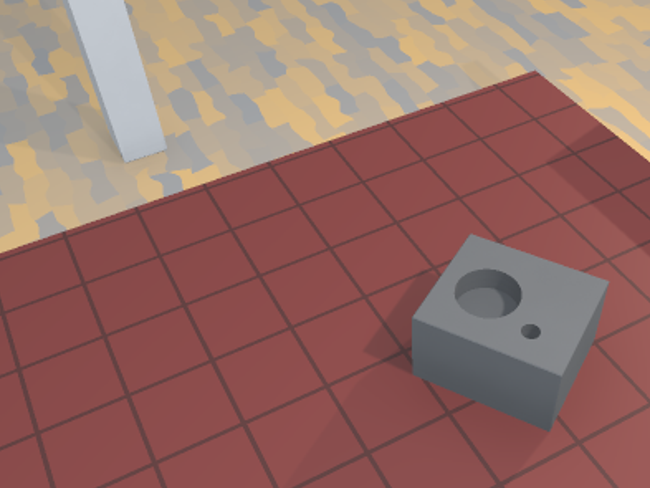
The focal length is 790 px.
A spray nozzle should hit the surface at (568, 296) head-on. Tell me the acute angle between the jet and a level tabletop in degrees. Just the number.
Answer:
90
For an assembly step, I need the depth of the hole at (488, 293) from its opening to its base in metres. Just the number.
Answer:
0.013
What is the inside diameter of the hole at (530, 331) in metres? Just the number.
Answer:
0.009
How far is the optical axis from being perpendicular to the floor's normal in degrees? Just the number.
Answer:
43
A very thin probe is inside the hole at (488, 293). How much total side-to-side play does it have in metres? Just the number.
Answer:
0.032
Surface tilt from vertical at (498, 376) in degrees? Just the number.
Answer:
0
